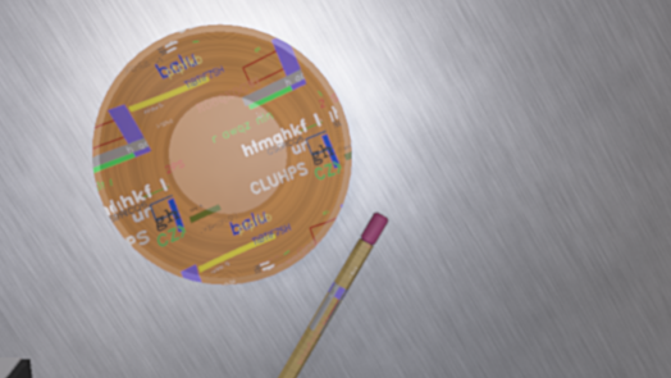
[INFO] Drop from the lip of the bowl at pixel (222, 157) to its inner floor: 1.9 cm
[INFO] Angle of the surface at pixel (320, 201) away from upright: 49°
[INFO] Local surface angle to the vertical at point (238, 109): 90°
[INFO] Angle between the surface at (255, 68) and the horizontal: 39°
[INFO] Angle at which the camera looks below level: 84°
